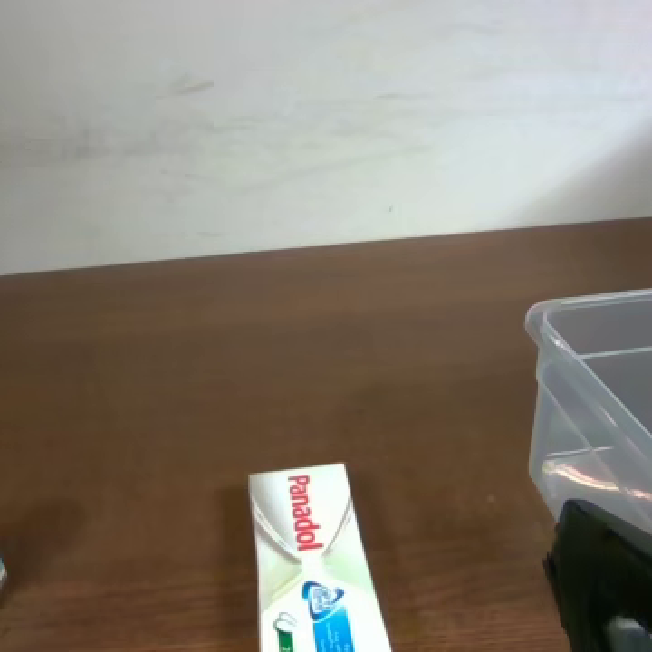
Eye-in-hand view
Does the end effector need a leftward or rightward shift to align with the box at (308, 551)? Right
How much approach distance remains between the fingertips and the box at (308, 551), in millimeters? About 117 millimeters
